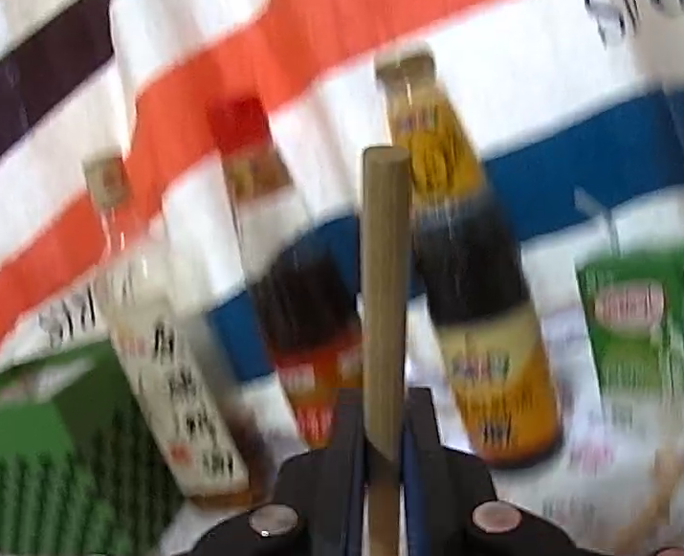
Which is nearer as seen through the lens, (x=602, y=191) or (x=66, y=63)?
(x=602, y=191)

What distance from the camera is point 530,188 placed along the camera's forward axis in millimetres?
323

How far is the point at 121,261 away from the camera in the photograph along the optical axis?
36.0 cm

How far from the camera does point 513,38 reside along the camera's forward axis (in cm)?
29.7

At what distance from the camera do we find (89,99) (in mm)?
406

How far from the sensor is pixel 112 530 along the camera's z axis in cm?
34.6

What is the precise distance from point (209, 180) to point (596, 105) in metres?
0.236

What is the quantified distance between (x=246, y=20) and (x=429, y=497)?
0.339m

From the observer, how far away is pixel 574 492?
0.295 m

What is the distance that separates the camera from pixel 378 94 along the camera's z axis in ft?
1.007

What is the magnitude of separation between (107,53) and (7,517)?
14.34 inches

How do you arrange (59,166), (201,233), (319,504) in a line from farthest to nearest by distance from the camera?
(59,166), (201,233), (319,504)

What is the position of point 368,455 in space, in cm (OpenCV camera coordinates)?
(0.5, 3.3, 10.6)

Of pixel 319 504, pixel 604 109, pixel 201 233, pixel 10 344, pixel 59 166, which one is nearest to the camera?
pixel 319 504

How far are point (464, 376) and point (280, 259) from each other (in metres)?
0.123

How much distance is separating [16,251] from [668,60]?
453 mm

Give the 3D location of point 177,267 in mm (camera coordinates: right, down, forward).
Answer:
(-105, -6, 364)

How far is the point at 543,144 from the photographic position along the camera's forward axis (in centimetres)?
31.3

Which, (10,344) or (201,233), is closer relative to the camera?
(201,233)

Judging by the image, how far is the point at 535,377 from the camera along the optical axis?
305 mm

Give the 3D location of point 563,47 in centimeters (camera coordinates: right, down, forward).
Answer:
(12.4, -13.0, 29.6)

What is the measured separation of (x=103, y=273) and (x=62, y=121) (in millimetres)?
133

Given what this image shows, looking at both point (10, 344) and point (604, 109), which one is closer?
point (604, 109)
